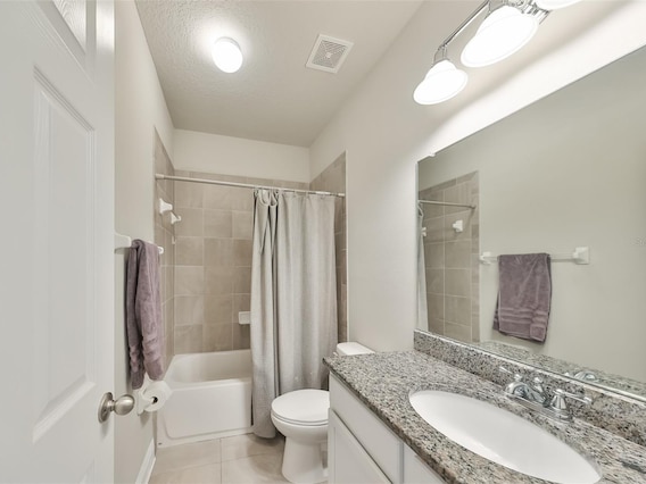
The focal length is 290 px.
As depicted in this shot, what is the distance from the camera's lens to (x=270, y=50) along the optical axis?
172 centimetres

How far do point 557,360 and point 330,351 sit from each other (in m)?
1.54

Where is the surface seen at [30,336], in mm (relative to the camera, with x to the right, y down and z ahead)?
(-431, 139, 407)

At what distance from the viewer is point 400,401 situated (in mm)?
906

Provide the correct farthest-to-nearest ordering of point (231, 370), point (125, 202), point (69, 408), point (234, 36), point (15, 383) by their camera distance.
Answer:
1. point (231, 370)
2. point (234, 36)
3. point (125, 202)
4. point (69, 408)
5. point (15, 383)

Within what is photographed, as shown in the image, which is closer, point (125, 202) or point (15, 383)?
point (15, 383)

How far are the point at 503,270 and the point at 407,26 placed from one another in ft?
4.44

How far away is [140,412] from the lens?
57.6 inches

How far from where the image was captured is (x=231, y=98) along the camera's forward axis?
2193mm

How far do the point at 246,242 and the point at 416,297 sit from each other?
191 centimetres

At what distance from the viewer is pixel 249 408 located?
2.12m

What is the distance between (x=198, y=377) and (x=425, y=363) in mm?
2100

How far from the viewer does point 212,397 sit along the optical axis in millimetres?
2018

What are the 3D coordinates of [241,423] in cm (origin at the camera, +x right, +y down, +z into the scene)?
(-60, 133, 209)

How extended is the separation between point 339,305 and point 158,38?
2107 mm

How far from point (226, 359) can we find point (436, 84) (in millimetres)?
2624

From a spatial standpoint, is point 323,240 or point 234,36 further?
point 323,240

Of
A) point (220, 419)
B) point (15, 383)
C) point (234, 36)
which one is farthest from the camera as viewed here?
point (220, 419)

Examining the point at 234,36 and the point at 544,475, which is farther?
the point at 234,36

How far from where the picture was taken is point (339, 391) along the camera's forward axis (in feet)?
3.89

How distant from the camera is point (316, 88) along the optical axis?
2.10 meters

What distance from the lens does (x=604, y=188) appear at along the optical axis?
843mm

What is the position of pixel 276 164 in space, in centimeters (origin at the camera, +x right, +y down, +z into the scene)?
(-49, -82, 303)
